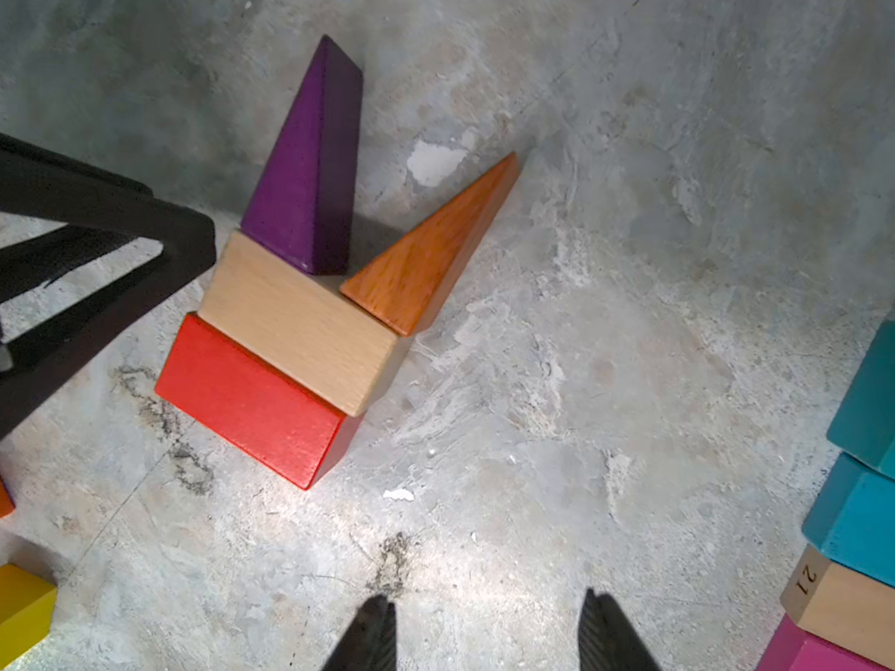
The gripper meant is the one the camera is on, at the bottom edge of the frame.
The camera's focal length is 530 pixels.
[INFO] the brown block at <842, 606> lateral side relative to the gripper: right
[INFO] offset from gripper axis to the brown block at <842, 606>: right: 11.6 cm, down: 5.3 cm
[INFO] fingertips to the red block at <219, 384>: 11.7 cm
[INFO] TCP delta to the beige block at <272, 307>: left: 6.5 cm, up: 3.1 cm, forward: 8.8 cm
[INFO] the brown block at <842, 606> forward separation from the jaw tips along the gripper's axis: 5.8 cm
